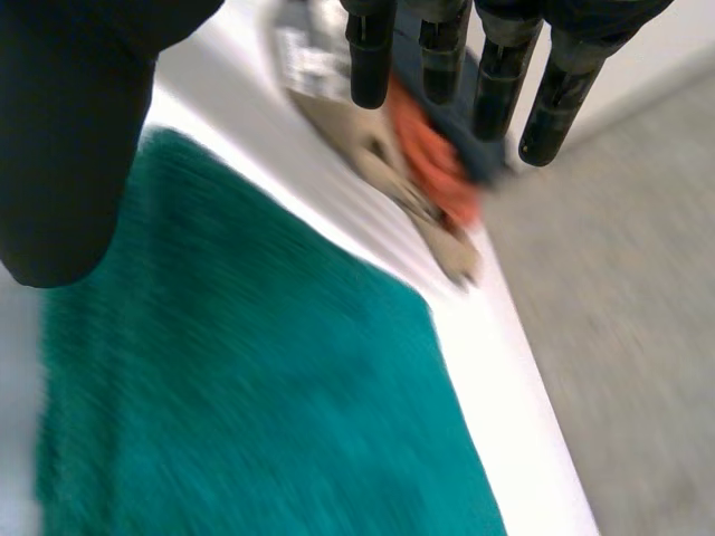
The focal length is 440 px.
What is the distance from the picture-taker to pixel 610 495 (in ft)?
1.840

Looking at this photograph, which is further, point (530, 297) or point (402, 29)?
point (530, 297)

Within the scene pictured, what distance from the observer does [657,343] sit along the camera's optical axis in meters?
0.605

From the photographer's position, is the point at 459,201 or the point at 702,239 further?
the point at 702,239

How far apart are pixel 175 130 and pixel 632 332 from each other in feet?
2.162

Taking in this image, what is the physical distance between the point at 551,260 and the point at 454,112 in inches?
17.23

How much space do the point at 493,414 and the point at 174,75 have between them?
384mm

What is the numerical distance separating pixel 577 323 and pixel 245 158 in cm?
60.7

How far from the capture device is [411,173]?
452 mm

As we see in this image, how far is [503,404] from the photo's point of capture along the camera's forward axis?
45.8 centimetres

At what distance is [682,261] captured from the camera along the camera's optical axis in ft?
2.074

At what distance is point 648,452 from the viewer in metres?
0.557

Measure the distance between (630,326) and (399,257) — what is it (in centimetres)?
43.9

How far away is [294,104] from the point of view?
36.8 cm

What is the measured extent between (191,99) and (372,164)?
19.5 cm

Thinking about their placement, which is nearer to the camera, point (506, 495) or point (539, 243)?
point (506, 495)

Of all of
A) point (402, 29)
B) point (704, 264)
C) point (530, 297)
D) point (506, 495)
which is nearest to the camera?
point (506, 495)

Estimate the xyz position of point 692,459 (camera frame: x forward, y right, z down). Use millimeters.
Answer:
(528, 409, 236)

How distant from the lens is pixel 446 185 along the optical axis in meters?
0.441

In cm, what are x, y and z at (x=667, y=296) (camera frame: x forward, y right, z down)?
(62.4, 44.9, 4.6)

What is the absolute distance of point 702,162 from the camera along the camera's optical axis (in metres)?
0.679

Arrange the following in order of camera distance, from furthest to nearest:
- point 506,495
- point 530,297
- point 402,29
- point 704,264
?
point 530,297, point 704,264, point 402,29, point 506,495

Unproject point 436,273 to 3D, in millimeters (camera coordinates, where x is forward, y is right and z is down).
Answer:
(472, 88, 9)
